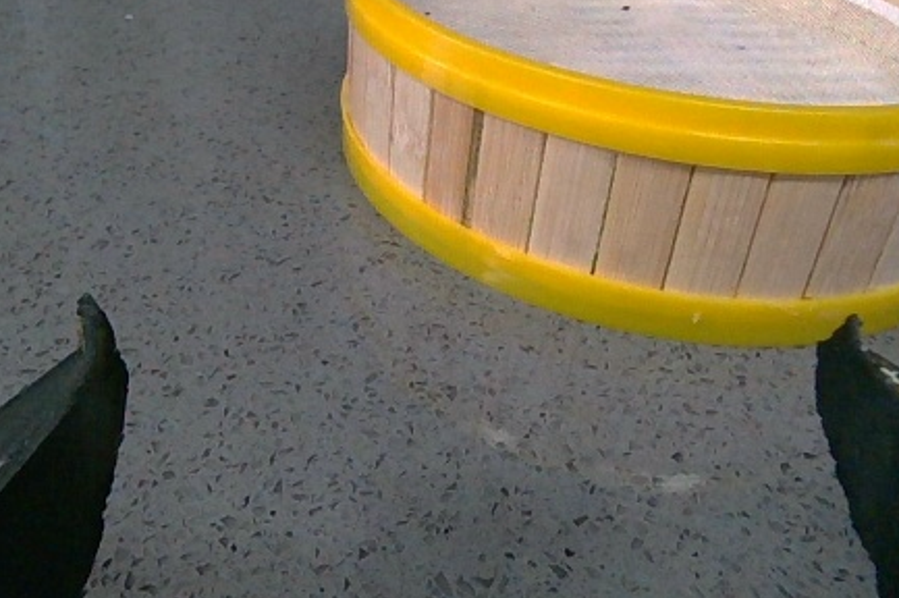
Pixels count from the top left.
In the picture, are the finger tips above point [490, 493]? Yes
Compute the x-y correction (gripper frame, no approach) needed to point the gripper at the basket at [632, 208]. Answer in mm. 50 millimetres right; 35 millimetres down
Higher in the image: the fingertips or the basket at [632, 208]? The basket at [632, 208]
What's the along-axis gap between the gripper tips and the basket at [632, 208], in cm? Roughly 10 centimetres
